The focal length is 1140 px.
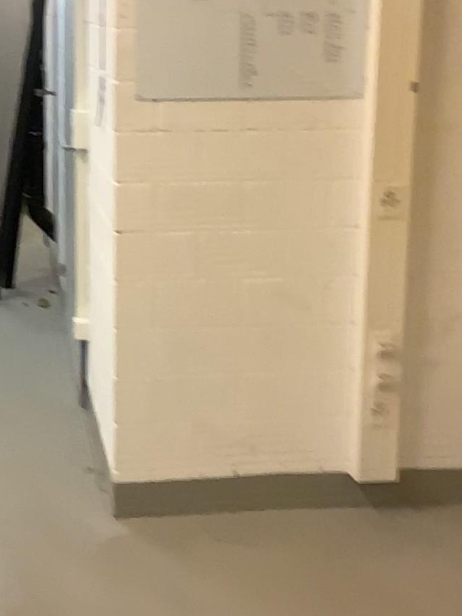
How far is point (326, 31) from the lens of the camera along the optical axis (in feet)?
10.8

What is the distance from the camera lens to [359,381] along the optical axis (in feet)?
11.6

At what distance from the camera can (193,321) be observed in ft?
11.3

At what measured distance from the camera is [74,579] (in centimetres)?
318

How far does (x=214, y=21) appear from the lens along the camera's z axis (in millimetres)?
3210

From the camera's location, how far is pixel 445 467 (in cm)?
376

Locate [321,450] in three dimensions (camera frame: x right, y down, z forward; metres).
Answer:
(0.28, 0.44, 3.66)

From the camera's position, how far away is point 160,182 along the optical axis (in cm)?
330

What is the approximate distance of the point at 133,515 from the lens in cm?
353

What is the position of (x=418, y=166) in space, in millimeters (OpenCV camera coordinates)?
(558, -426, 3468)

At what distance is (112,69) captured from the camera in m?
3.23

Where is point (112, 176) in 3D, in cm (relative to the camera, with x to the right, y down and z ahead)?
(-34, -38, 329)
